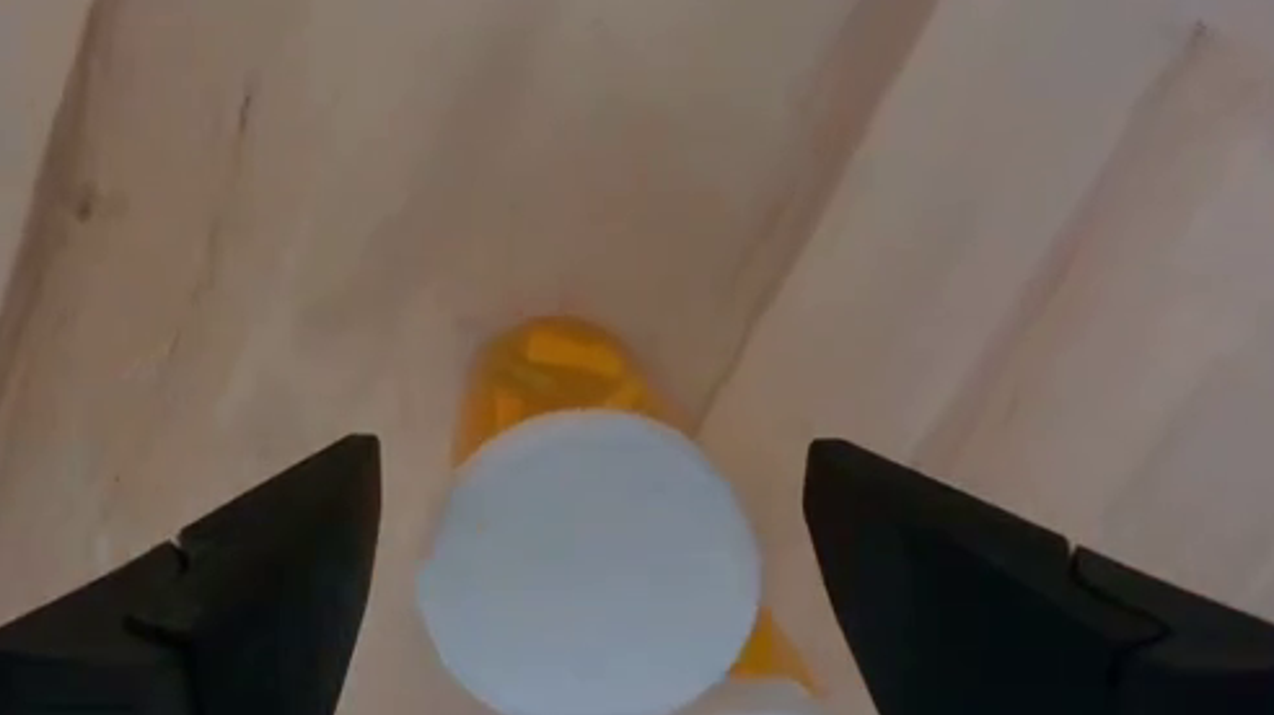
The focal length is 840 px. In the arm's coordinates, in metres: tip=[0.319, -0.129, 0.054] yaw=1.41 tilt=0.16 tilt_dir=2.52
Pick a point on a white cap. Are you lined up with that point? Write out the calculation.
White cap: at (589, 576)
Going straight down, the gripper lands at: (601, 469)
Gap right in the image ≈ -0.002 m
Gap up in the image ≈ -0.015 m
Image right, in the arm's axes = (cos(yaw), sin(yaw)) = (cos(1.41), sin(1.41)) = (0.160, 0.987)
Image up, in the arm's axes = (-sin(yaw), cos(yaw)) = (-0.987, 0.160)
Move = gap right · image right + gap up · image up = -0.002 · (0.160, 0.987) + (-0.015) · (-0.987, 0.160) = (0.014, -0.004) m
Goal = tip + move = (0.319, -0.129) + (0.014, -0.004) = (0.333, -0.133) m
Distance to move = √(0.014² + (-0.004)²) = 0.015 m
Lined up (within 0.02 m)? 0.015 < 0.02, so yes
